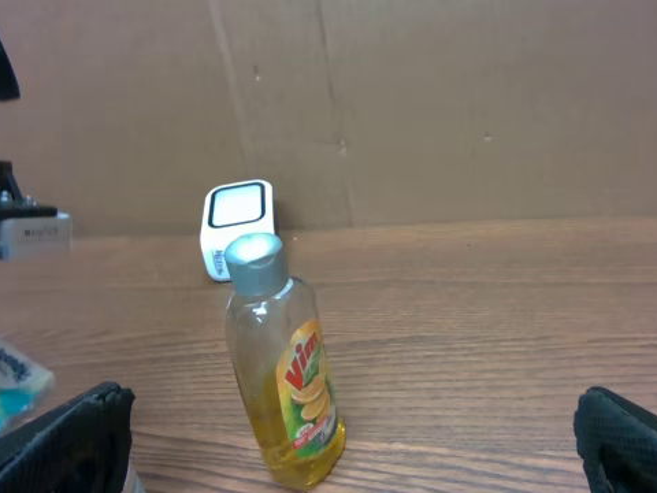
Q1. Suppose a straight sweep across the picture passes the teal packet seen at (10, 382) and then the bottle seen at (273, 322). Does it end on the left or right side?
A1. Right

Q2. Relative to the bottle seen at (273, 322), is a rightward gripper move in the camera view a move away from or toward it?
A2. Away from

